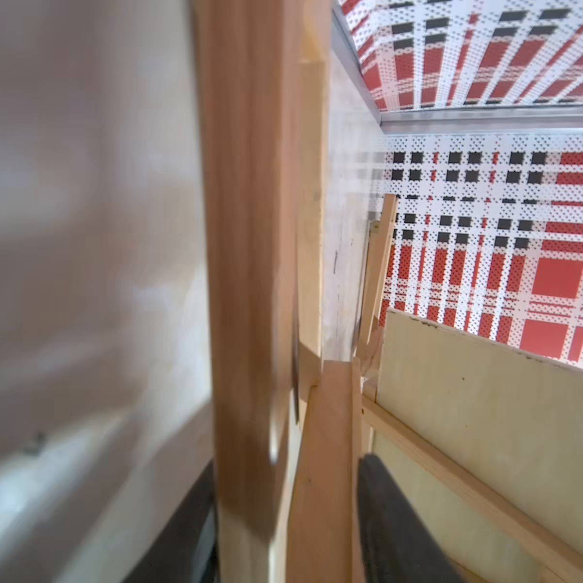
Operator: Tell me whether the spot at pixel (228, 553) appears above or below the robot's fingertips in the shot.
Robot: Below
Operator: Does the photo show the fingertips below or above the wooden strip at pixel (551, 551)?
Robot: Above
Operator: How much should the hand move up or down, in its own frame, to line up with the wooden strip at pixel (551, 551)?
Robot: Down: 201 millimetres
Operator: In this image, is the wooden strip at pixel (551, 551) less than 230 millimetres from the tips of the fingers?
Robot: No
